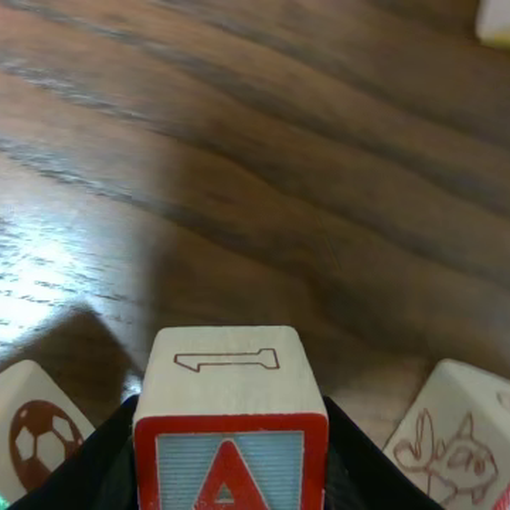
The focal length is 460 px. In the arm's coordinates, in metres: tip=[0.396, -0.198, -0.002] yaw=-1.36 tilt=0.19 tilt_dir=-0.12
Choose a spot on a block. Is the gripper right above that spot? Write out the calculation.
Block: pixel (230, 415)
Spot straight below the gripper: (220, 418)
Offset right in the image ≈ 0.000 m
Offset up in the image ≈ 0.016 m
Image right, in the arm's axes = (cos(yaw), sin(yaw)) = (cos(-1.36), sin(-1.36)) = (0.209, -0.978)
Image up, in the arm's axes = (-sin(yaw), cos(yaw)) = (0.978, 0.209)
Move = offset right · image right + offset up · image up = 0.000 · (0.209, -0.978) + 0.016 · (0.978, 0.209) = (0.016, 0.003) m
Target = tip + move = (0.396, -0.198) + (0.016, 0.003) = (0.412, -0.195) m
Distance to move = √(0.016² + 0.003²) = 0.016 m
Lined up (within 0.02 m)? 0.016 < 0.02, so yes
